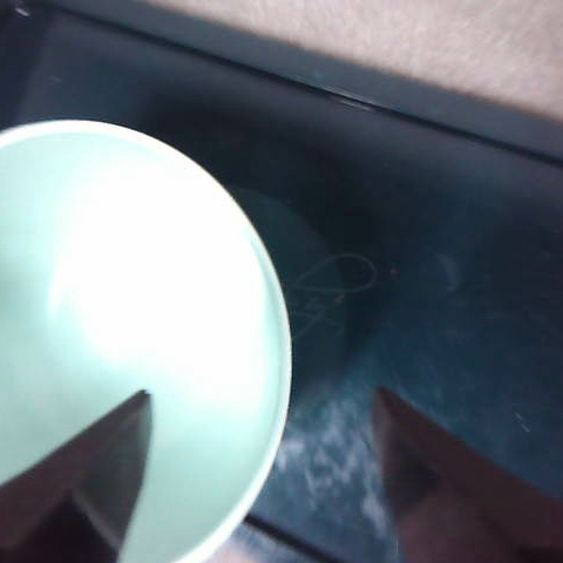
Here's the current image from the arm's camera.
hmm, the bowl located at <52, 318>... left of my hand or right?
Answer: left
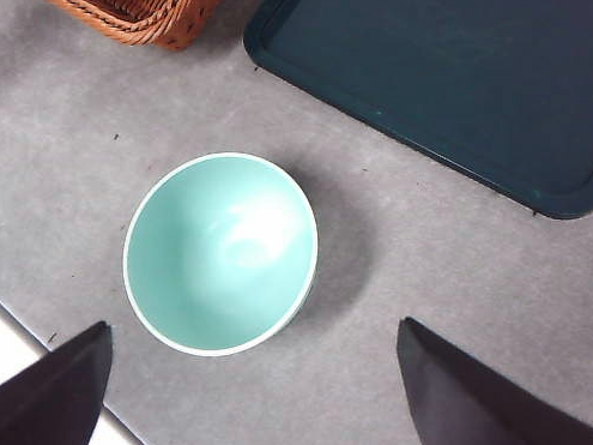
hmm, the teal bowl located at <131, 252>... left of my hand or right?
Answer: left
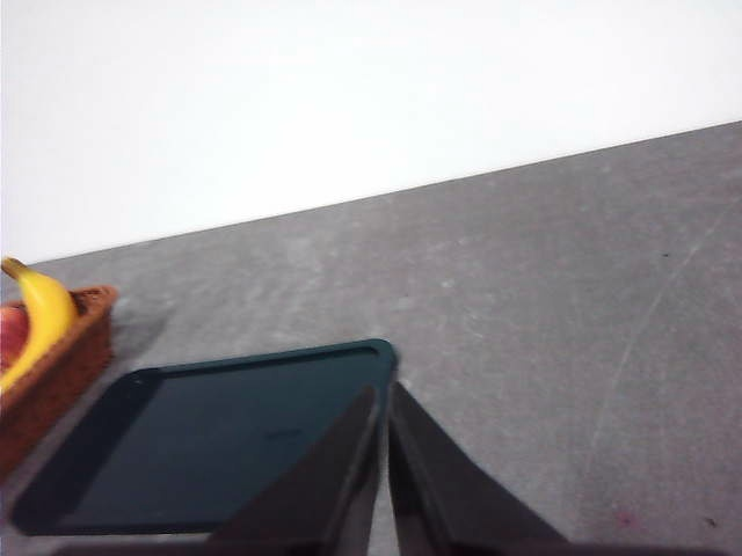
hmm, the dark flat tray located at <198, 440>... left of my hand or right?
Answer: left
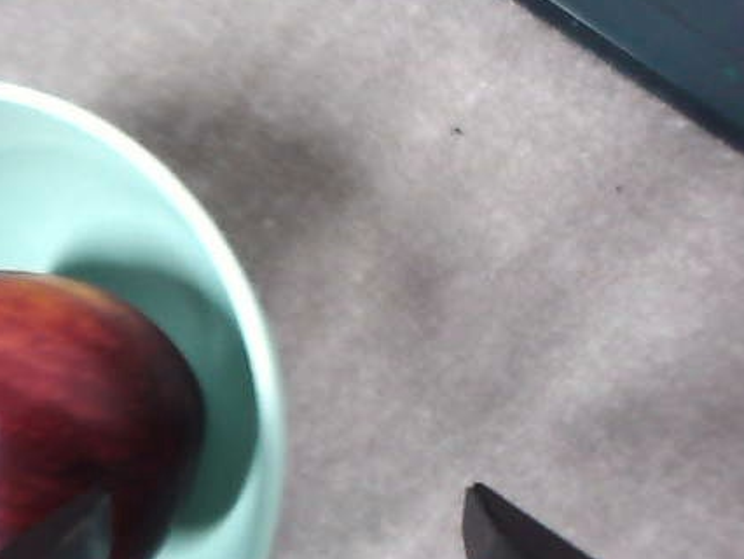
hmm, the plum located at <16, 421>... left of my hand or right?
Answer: left
